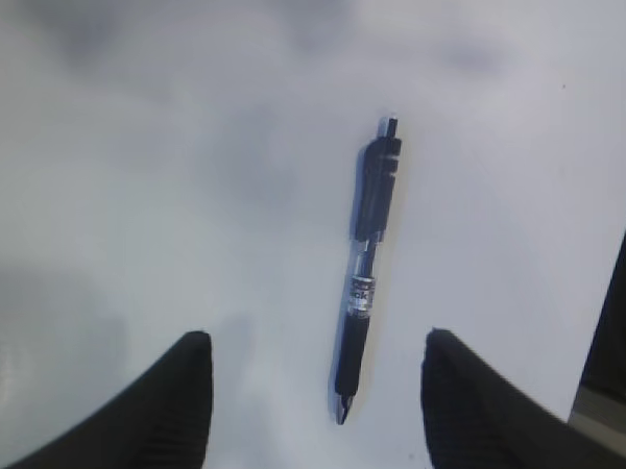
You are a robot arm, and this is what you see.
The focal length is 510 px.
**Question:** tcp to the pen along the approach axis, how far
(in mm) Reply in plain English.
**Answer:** 127 mm along the approach axis.

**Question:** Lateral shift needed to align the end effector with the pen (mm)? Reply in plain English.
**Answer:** 30 mm to the right, roughly.

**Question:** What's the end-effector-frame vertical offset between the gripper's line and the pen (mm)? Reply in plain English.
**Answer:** 22 mm up in the wrist view.

